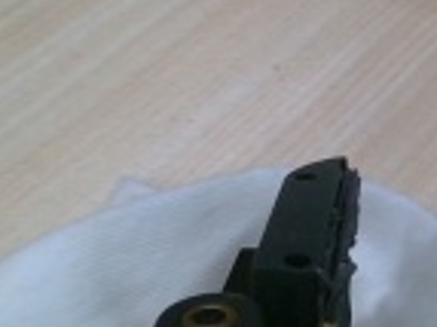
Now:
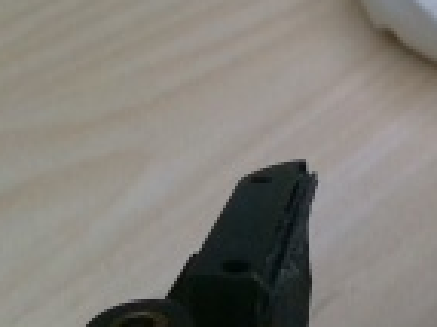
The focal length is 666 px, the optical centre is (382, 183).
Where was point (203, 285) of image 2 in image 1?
on the gripper
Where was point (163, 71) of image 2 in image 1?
out of view
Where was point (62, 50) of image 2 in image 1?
out of view
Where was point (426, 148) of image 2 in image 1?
out of view
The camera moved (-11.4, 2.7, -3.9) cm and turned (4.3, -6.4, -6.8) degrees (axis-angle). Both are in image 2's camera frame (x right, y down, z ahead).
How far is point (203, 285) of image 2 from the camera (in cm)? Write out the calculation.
In image 1: it moves with the camera, so can't triangulate
Depth by eye ~ 7.2 cm
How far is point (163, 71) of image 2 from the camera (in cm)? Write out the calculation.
In image 1: out of view, so can't triangulate
Depth by eye ~ 17.9 cm
